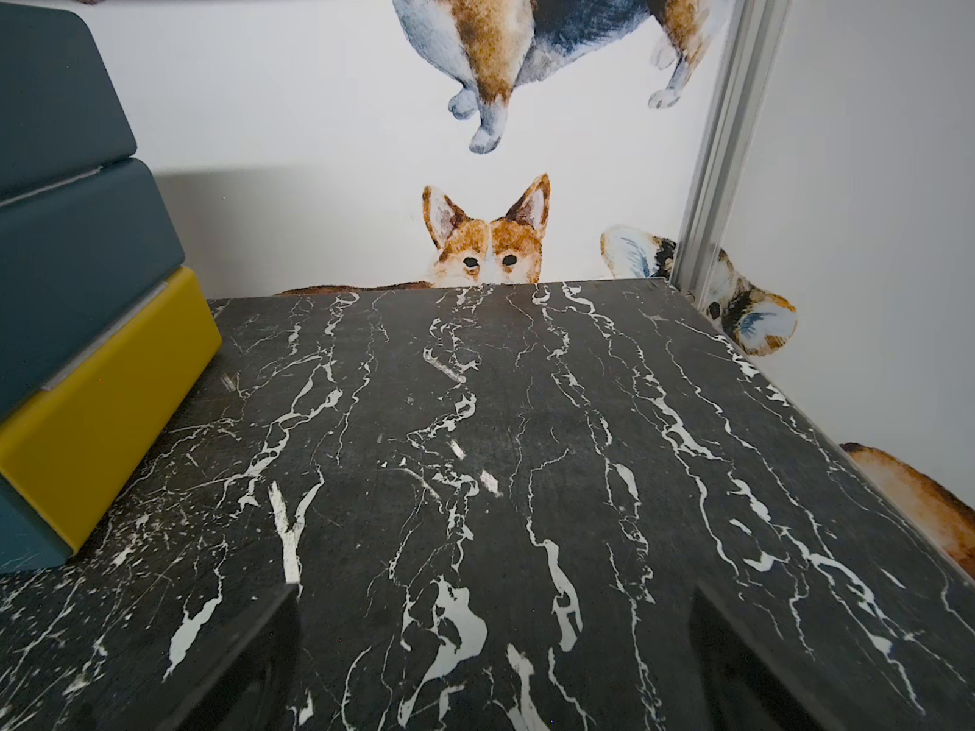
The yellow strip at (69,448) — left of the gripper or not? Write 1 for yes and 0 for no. 1
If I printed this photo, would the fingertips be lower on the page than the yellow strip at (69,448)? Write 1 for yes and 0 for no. 1
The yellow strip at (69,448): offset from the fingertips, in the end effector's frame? left 22.8 cm, down 4.3 cm, forward 11.2 cm
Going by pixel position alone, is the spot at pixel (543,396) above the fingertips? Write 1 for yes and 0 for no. 1
